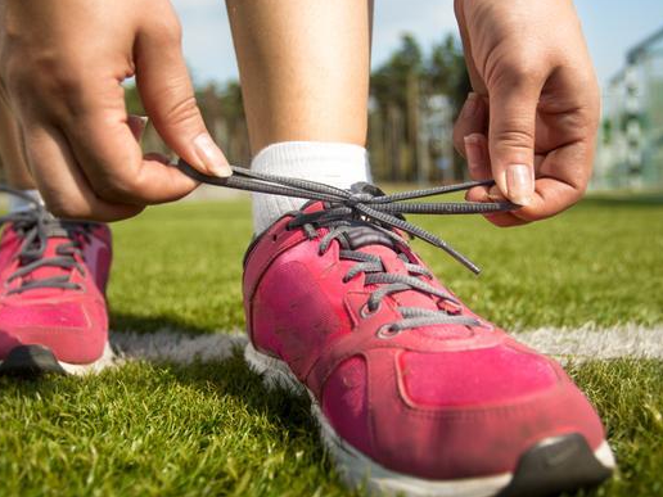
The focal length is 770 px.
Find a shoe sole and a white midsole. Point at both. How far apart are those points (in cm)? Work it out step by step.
Shoe sole: pixel (418, 492), depth ≈ 33.4 cm
White midsole: pixel (377, 473), depth ≈ 34.8 cm
Gap across the image ≈ 1.8 cm
Depth gap = 34.8 - 33.4 = 1.4 cm
Distance = √(gap across the image² + depth gap²) = √(1.8² + 1.4²) = 2.3 cm
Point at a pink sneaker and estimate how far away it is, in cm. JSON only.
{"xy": [407, 362], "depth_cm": 37.2}
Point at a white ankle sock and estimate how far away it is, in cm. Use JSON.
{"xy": [309, 168], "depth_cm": 47.8}
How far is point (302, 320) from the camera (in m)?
0.442
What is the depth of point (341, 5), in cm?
49.2
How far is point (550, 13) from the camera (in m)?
0.406
